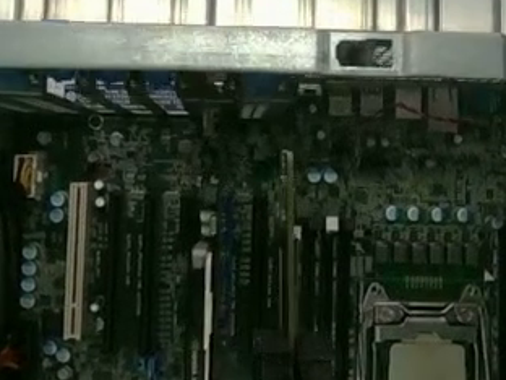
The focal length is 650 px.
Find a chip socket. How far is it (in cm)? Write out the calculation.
Location: (422, 358)
Opposite edges: (361, 351), (492, 353)
Size in pixels = √((492 − 361)² + (353 − 351)²) = 131 px
Physical size ≈ 7.6 cm
Distance = focal length × physical size / size in pixels = 650 × 7.6 / 131 = 37.7 cm
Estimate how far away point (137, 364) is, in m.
0.361
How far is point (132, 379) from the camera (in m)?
0.360
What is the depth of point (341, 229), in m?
0.368
